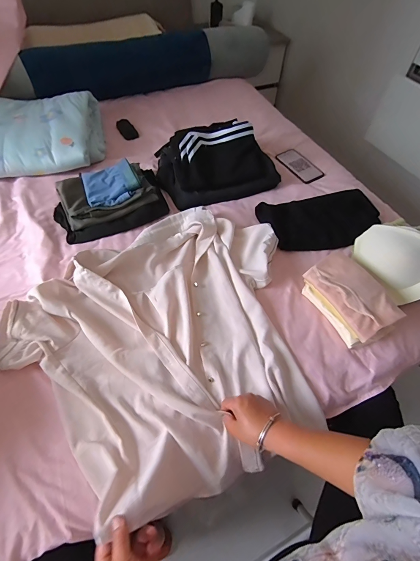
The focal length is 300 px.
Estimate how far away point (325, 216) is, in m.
0.782
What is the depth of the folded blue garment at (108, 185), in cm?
81.1
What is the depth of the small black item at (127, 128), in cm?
109.3
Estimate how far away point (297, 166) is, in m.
0.980
